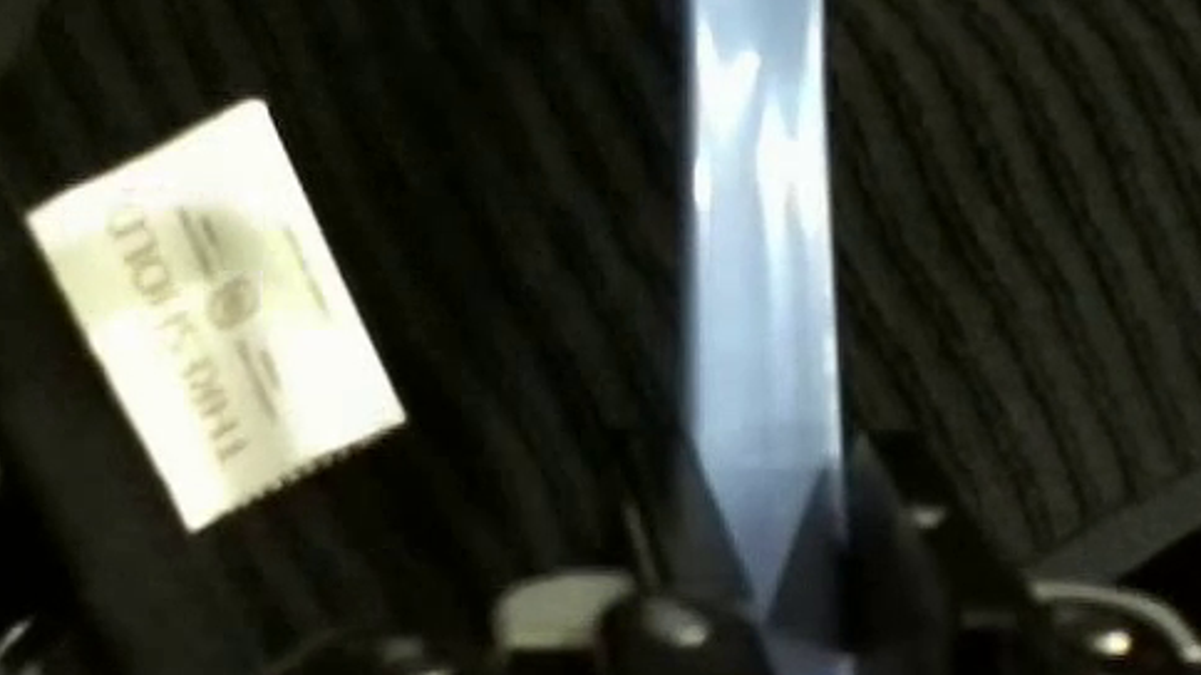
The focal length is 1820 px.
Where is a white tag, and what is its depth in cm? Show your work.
Position in the image: (179, 241)
Edge pixels: (143, 157), (300, 472)
Apparent size = sqrt((300 - 143)**2 + (472 - 157)**2) = 352 px
Real size ~ 3.9 cm
Distance = focal length * real size / apparent size = 1820 * 3.9 / 352 = 20.2 cm
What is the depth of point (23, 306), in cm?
20.3
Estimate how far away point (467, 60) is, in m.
0.216
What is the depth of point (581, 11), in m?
0.220
